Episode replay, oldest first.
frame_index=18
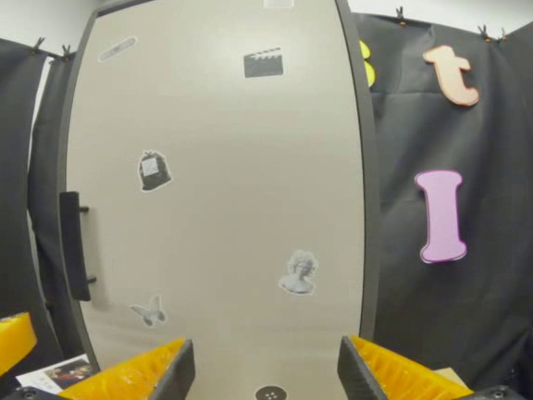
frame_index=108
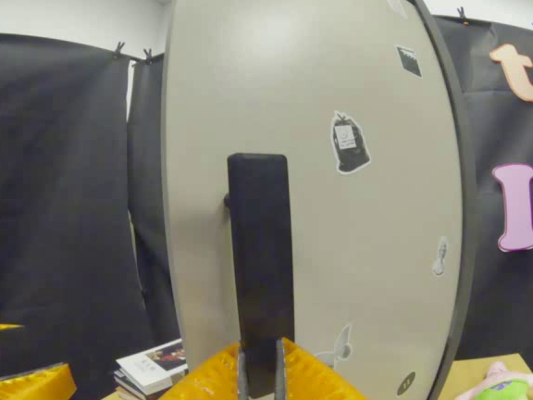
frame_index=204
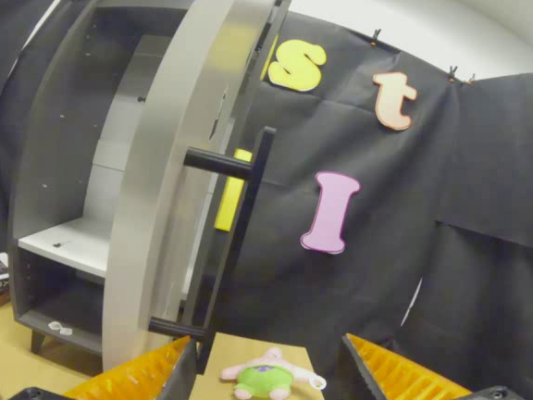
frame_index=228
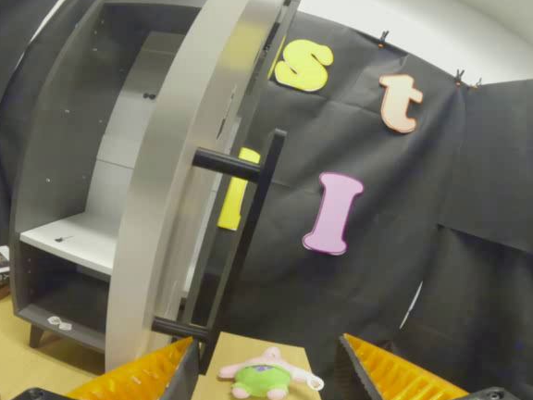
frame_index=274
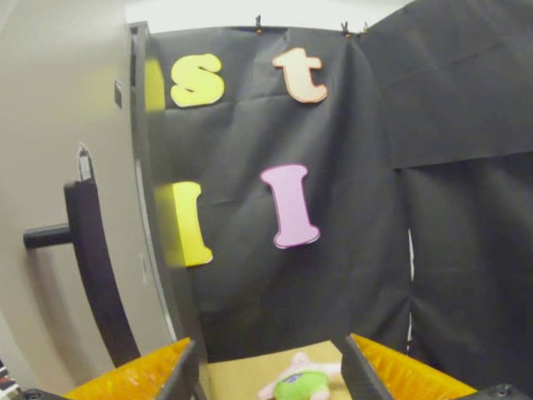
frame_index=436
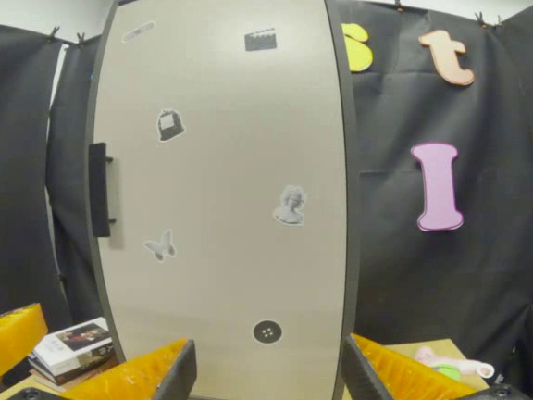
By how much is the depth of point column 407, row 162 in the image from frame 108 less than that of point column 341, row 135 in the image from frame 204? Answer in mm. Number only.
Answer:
677
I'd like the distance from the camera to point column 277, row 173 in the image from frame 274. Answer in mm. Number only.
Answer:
911
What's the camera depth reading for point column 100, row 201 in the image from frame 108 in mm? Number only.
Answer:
898
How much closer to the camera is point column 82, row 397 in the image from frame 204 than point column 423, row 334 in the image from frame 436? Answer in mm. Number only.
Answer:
756
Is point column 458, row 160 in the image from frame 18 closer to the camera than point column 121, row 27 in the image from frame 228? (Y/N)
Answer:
N
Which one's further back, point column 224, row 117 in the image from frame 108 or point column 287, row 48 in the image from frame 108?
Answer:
point column 287, row 48 in the image from frame 108
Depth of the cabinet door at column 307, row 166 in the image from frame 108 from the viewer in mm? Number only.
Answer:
172
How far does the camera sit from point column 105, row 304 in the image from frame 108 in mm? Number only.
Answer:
819
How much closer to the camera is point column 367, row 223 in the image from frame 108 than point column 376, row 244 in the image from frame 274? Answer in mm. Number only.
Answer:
708
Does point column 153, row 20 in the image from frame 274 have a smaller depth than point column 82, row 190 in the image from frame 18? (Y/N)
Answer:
N
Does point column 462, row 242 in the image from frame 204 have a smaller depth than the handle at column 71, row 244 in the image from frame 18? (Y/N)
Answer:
N
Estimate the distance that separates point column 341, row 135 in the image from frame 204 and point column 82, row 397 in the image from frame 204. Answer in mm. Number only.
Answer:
952
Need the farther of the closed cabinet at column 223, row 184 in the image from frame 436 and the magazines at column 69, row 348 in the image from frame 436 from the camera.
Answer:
magazines
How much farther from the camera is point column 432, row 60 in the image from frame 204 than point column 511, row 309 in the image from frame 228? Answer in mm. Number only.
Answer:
382
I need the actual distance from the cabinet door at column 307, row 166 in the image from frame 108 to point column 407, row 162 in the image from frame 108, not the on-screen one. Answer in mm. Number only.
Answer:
119
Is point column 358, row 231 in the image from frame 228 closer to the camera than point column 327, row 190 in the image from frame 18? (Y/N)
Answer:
N
